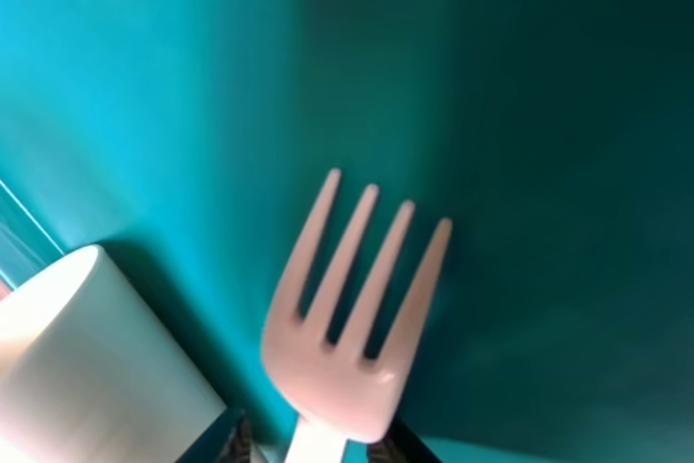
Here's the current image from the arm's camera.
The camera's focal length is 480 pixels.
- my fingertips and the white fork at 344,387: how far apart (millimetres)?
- I estimate 20 millimetres.
